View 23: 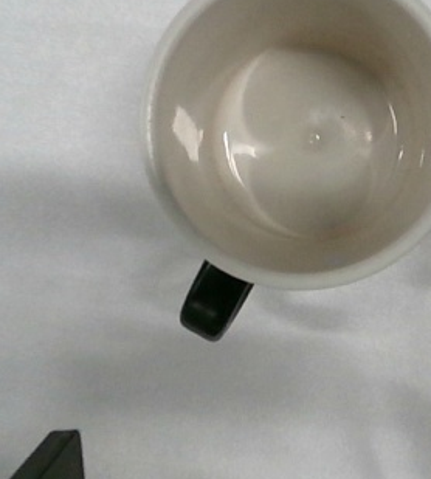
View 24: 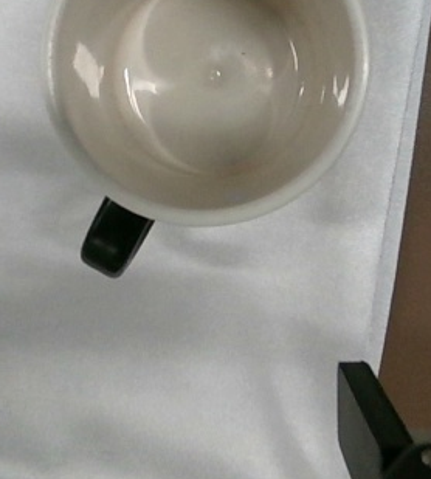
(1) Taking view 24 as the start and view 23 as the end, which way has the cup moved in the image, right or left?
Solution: Right
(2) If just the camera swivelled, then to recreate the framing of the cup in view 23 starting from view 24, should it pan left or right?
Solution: Left
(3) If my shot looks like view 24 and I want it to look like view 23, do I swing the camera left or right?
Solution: Left
